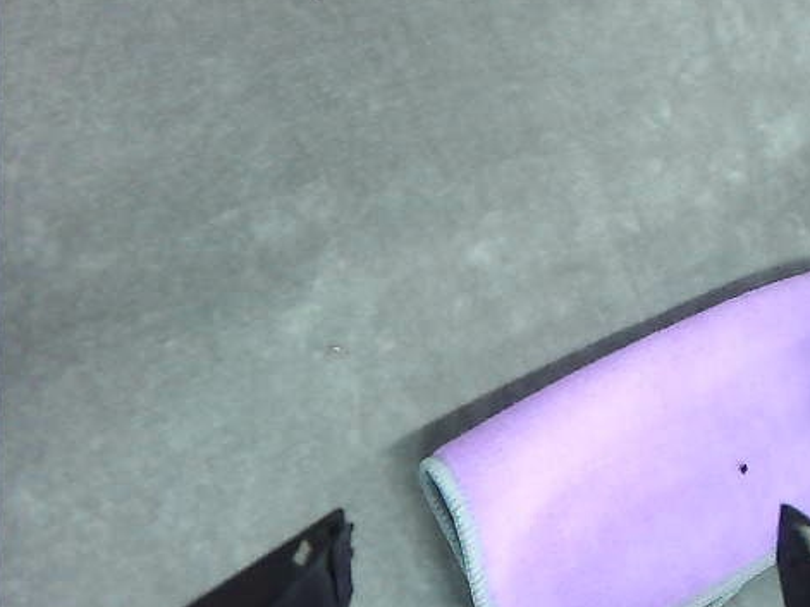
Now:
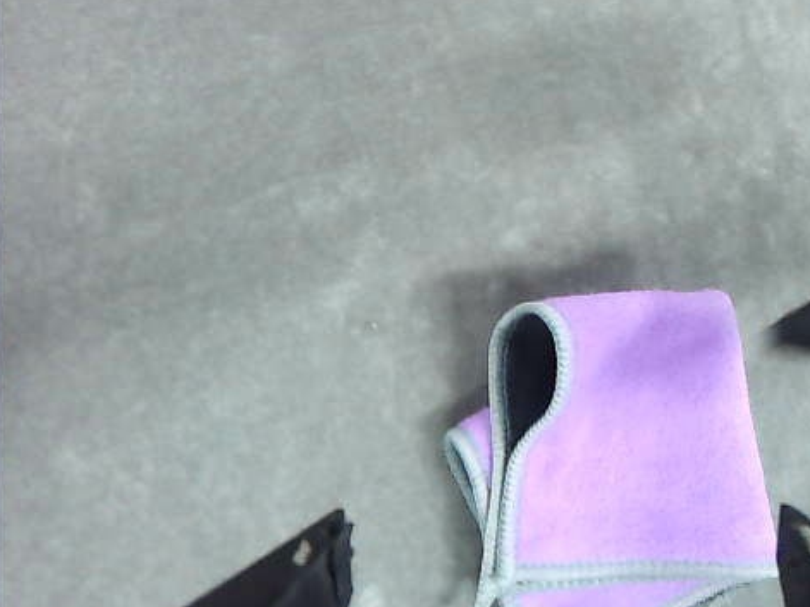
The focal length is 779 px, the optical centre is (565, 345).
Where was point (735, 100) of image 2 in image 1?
[704, 103]
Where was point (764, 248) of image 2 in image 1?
[739, 252]
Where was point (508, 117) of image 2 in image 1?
[470, 131]
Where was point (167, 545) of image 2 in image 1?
[128, 584]
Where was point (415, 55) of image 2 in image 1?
[372, 72]
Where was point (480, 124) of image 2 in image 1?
[442, 139]
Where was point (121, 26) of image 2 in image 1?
[66, 56]
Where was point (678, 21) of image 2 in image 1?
[643, 26]
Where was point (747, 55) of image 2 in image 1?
[715, 58]
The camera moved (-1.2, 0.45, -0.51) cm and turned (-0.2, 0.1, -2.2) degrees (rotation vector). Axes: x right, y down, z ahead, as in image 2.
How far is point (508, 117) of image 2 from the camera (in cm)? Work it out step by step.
Same point in image 1: (470, 131)
Lens distortion: small
Without the rotation = (470, 131) rotated by (0.2, -0.1, 2.2) degrees = (477, 125)
Shift in x = 477 - 508 = -31 px
Pixels from centre = 477 - 565 = -88 px
Depth = (focal length * move right - pixels from centre * move ahead) / shift = (779 * (-1.2) - (-88) * (-0.51)) / (-31) = (-934.8 - 44.88) / (-31) = -979.68 / (-31) = 31.6 cm
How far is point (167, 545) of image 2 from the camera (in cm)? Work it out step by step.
Same point in image 1: (128, 584)
Lens distortion: small
Without the rotation = (128, 584) rotated by (0.2, -0.1, 2.2) degrees = (118, 564)
Shift in x = 118 - 167 = -49 px
Pixels from centre = 118 - 565 = -447 px
Depth = (focal length * move right - pixels from centre * move ahead) / shift = (779 * (-1.2) - (-447) * (-0.51)) / (-49) = (-934.8 - 227.97) / (-49) = -1162.77 / (-49) = 23.7 cm
